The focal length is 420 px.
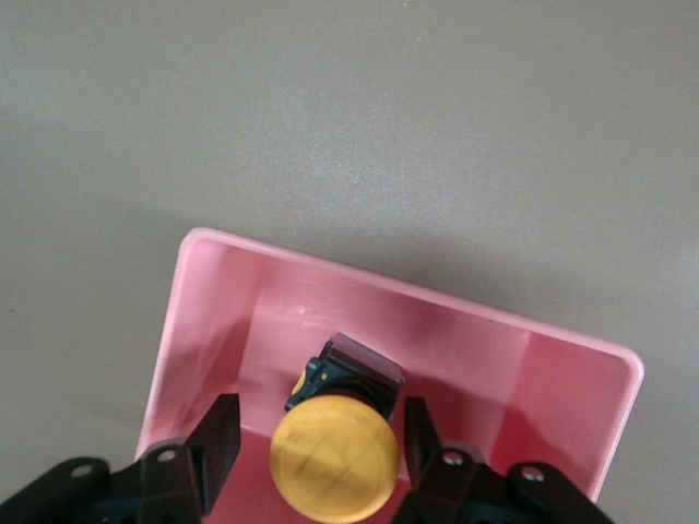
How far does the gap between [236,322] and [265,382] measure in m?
0.039

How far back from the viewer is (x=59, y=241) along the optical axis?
211 millimetres

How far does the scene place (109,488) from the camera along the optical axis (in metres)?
0.104

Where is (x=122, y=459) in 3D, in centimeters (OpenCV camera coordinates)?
(-12.0, 10.2, 21.9)

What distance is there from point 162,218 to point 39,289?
77 millimetres

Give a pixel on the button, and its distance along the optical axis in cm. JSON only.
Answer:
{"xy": [333, 454], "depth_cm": 11.9}

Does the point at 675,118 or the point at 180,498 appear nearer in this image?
the point at 180,498

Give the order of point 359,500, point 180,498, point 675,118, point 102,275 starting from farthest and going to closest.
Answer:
point 102,275, point 675,118, point 359,500, point 180,498

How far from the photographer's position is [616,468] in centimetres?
19.5

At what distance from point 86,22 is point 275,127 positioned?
0.105 meters

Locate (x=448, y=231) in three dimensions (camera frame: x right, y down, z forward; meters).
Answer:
(0.044, -0.014, 0.192)

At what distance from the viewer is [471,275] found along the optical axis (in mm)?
193

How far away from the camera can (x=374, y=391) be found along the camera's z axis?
0.150 meters

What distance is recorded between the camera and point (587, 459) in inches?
5.27

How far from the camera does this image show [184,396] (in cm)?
15.4

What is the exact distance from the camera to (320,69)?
0.627 feet

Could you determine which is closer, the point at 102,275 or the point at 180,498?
the point at 180,498

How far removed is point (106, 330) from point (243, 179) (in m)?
0.105
